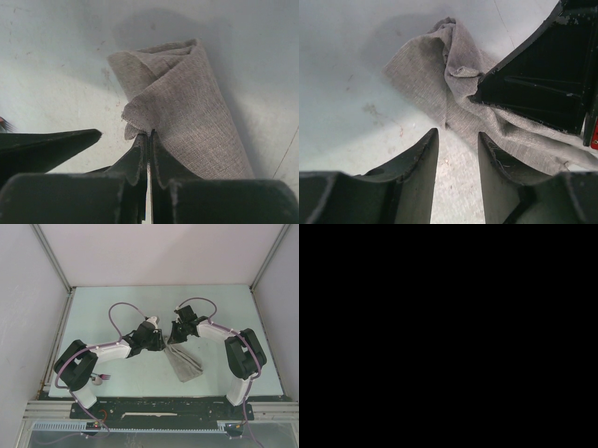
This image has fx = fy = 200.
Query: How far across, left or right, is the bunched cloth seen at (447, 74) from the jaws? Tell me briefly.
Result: Just about 8 mm to the left.
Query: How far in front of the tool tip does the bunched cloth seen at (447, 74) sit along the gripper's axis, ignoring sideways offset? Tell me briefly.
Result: 41 mm.
